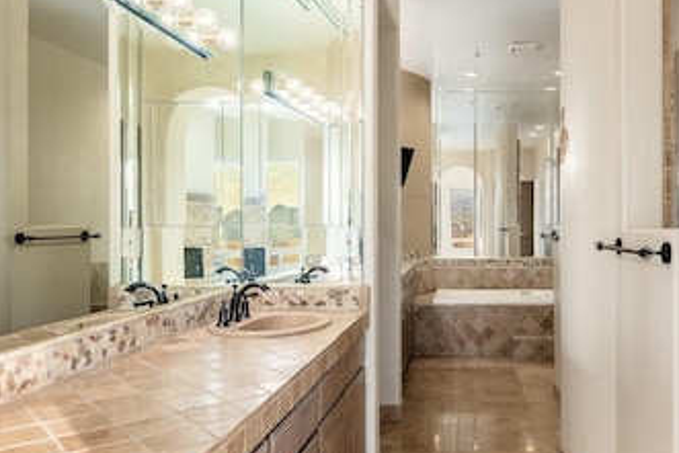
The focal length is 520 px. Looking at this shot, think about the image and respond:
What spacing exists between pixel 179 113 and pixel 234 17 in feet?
1.94

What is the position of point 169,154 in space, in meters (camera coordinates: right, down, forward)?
(-0.61, -0.28, 2.18)

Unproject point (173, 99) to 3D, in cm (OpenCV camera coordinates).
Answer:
(-60, -50, 221)

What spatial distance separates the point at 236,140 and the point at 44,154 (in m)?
1.10

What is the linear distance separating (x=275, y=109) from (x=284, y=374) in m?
1.60

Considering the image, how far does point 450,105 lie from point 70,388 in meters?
5.01

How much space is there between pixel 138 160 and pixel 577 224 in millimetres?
1856

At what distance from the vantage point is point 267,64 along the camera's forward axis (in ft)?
8.90

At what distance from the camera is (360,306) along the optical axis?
248cm

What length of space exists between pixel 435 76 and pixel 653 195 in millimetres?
3727

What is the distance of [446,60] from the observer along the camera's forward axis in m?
4.83

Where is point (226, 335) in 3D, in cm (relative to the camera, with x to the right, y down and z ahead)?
(-38, 40, 206)

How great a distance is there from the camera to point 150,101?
2080mm

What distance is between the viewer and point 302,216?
2871mm

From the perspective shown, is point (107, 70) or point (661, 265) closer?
point (661, 265)

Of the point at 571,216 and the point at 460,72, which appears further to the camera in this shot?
the point at 460,72

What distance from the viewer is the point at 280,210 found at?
283 centimetres

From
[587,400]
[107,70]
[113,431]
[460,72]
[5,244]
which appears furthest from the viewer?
[460,72]

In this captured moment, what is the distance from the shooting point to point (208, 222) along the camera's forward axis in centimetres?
244

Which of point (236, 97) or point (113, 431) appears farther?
point (236, 97)

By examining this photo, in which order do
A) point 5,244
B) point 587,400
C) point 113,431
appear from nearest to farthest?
point 113,431, point 5,244, point 587,400

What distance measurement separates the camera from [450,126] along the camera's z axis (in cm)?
587

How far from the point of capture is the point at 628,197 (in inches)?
76.7
